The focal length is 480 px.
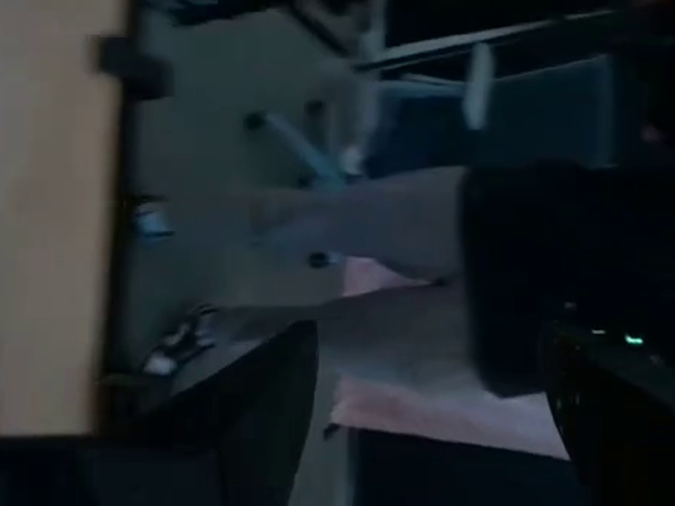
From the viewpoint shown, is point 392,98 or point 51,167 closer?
point 51,167

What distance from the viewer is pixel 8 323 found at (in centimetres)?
30.3

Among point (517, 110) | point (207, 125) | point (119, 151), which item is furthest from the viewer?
point (517, 110)

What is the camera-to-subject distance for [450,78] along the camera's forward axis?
205.8cm

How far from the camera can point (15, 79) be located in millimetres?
304

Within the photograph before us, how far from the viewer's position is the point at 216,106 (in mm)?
1556

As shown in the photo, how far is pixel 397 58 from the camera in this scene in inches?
83.92

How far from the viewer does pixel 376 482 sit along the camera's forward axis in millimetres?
2382

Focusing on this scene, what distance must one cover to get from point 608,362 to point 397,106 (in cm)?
226.9

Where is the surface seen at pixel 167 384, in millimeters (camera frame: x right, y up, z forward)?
(-112, -88, 332)

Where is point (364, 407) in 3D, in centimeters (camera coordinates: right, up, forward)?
(13.5, -75.0, 233.5)

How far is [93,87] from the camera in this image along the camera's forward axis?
343mm

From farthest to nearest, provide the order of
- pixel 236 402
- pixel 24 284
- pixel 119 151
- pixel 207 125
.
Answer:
pixel 207 125 > pixel 119 151 > pixel 24 284 > pixel 236 402

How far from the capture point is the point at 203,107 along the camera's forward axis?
1.508m

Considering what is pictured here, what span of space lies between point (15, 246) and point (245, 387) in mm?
294

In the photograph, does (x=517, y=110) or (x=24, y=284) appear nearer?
(x=24, y=284)

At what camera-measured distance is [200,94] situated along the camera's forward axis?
1497 mm

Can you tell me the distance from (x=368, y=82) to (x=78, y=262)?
2.049m

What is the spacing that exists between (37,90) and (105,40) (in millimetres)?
61

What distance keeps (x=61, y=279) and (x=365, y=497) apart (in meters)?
2.427

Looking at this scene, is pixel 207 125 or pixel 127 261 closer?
pixel 127 261

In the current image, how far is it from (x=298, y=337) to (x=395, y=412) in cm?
230.7

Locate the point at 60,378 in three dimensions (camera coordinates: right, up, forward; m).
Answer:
(-0.178, -0.081, 0.329)
